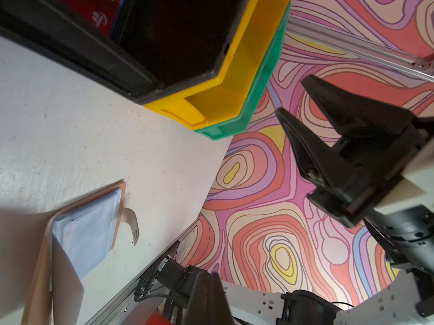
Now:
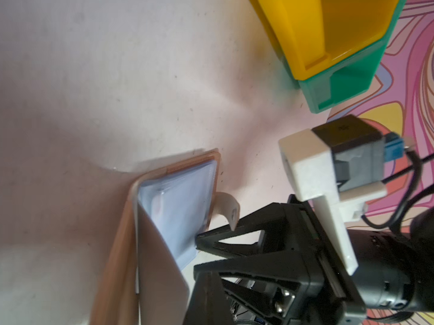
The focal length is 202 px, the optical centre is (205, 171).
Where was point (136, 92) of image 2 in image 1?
[53, 164]
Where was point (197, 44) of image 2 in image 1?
[103, 124]
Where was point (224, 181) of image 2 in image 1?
[131, 197]
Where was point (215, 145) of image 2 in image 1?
[121, 177]
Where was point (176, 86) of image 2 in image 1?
[85, 152]
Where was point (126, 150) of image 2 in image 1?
[44, 199]
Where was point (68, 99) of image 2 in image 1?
[2, 182]
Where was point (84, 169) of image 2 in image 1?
[10, 218]
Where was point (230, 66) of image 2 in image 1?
[133, 126]
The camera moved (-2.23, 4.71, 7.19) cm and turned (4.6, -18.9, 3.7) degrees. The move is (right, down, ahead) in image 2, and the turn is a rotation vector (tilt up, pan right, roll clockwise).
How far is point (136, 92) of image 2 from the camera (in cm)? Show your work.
Same point in image 1: (53, 164)
Lens distortion: small, but non-square pixels can throw off triangulation
Depth ≈ 9.2 cm
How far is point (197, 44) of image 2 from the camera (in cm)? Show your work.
Same point in image 1: (103, 124)
Lens distortion: small, but non-square pixels can throw off triangulation
Depth ≈ 11.0 cm
